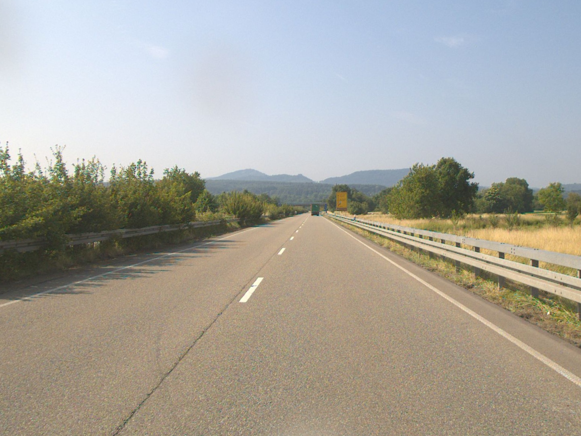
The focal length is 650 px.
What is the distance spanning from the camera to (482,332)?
8372 millimetres

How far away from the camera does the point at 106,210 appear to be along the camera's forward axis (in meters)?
18.9

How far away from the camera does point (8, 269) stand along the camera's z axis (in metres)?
14.6

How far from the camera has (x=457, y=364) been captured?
658cm

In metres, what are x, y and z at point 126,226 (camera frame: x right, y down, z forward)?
(-5.88, 0.30, 23.78)

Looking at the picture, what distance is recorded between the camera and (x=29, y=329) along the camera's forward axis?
331 inches

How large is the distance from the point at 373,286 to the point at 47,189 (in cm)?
814

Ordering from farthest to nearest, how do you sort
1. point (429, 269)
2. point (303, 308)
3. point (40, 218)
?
point (429, 269), point (40, 218), point (303, 308)

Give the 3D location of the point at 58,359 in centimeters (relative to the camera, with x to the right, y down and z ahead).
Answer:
(-237, 138, 683)

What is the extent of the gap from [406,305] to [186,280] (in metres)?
5.46

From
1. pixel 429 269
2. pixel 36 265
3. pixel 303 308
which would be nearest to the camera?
pixel 303 308

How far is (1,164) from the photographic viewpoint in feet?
51.9

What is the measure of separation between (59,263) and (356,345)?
12.0m

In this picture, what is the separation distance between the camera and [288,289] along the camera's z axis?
12.7m

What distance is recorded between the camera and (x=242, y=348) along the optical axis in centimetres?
735

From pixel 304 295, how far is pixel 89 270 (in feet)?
22.2

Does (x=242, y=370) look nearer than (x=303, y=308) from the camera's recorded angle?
Yes

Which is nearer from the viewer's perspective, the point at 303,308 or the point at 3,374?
the point at 3,374

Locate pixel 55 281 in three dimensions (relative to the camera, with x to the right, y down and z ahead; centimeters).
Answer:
(-483, 124, 1372)

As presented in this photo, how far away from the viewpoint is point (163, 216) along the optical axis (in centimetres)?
2827

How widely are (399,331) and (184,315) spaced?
3139 millimetres

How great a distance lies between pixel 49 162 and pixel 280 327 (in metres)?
12.4

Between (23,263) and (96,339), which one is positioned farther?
(23,263)
